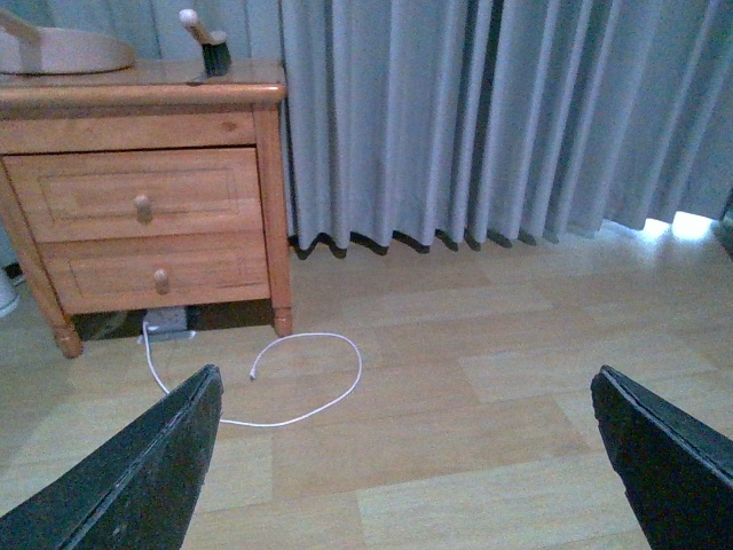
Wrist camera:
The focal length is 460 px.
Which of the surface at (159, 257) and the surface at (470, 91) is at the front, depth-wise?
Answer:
The surface at (159, 257)
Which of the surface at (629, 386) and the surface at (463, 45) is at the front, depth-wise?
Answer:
The surface at (629, 386)
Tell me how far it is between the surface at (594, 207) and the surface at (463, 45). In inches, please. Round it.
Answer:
21 inches
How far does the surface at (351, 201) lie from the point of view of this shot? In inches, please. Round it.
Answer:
41 inches
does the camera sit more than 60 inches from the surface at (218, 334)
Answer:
Nope
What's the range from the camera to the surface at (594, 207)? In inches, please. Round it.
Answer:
45 inches
